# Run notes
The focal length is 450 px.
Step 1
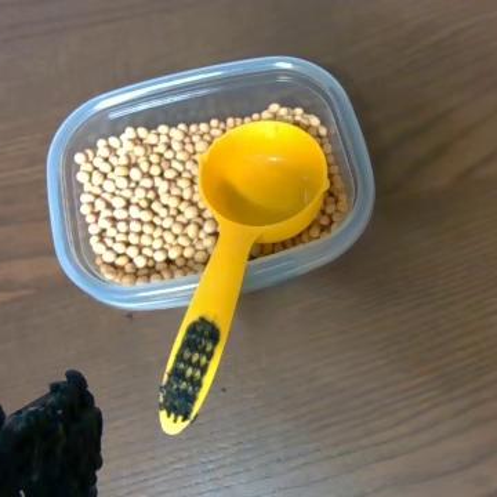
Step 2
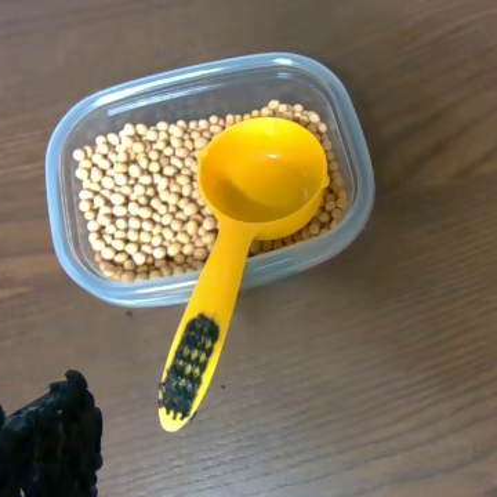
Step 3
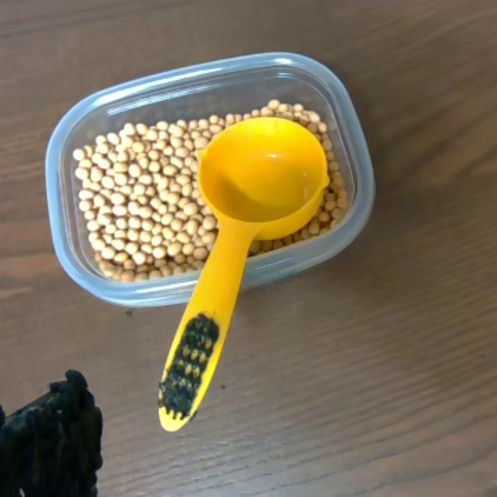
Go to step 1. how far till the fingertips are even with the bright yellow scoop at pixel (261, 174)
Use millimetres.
167
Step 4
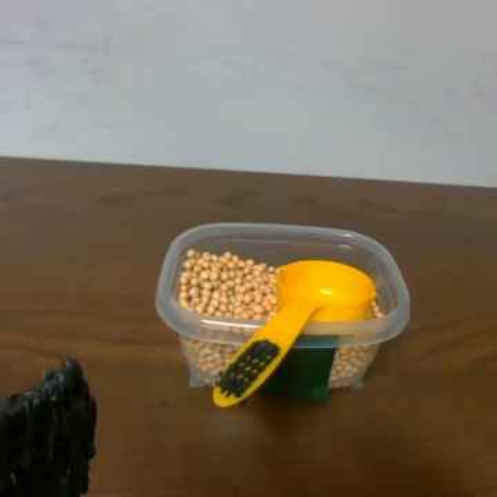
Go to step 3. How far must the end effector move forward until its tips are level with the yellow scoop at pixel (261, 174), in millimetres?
167
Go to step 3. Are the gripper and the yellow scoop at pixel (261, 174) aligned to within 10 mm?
No
